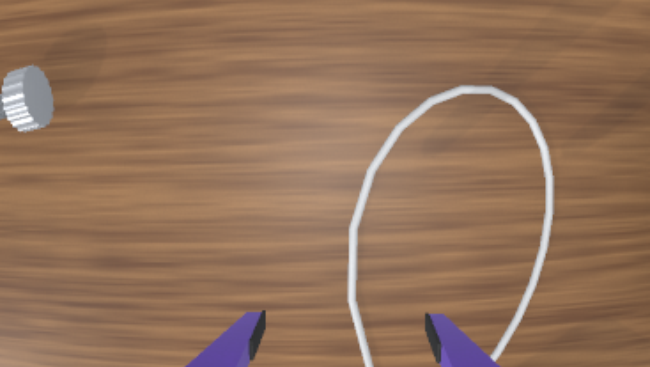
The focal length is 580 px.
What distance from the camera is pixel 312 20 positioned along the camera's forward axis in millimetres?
206

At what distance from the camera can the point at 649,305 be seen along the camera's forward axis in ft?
0.720

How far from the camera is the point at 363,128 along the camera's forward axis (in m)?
0.211

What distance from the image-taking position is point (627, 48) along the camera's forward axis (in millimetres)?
204

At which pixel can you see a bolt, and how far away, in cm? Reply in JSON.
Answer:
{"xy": [18, 103], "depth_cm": 18.9}

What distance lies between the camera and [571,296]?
21.9 centimetres

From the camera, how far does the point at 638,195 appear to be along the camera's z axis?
21.2cm

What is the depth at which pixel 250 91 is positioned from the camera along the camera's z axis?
0.210 metres

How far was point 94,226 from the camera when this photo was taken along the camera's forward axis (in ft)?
0.718
